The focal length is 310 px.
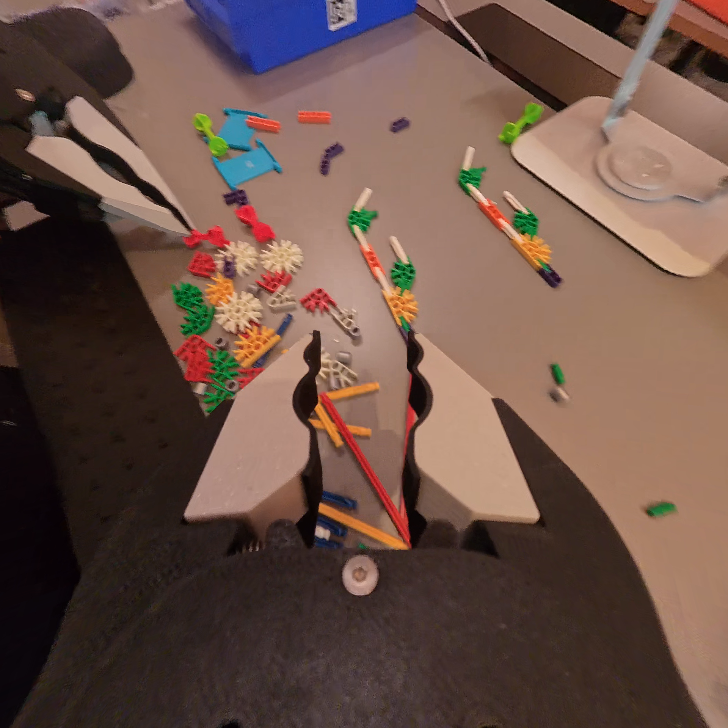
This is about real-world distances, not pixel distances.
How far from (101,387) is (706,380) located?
1.534 ft

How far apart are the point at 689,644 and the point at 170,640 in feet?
0.969

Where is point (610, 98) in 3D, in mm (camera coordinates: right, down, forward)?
(300, -324, 373)

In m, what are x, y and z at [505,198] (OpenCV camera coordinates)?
(0.146, -0.172, 0.317)

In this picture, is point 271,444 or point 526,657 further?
point 271,444

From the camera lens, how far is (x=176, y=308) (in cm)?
27.2

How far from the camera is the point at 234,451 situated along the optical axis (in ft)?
0.246

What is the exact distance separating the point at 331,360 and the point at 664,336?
0.282m

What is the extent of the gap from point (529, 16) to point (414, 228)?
0.435 meters

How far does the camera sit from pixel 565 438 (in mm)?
229

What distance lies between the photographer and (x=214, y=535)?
2.30 inches

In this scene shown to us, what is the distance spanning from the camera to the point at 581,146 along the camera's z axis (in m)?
0.337

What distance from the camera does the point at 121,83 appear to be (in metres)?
0.381

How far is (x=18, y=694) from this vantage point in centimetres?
14.9

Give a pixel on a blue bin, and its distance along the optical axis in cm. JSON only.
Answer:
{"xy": [299, 31], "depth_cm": 38.2}

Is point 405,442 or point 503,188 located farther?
point 503,188

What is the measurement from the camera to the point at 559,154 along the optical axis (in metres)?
0.333

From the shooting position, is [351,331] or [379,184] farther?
[379,184]

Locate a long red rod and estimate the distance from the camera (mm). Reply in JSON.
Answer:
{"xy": [366, 468], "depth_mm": 213}
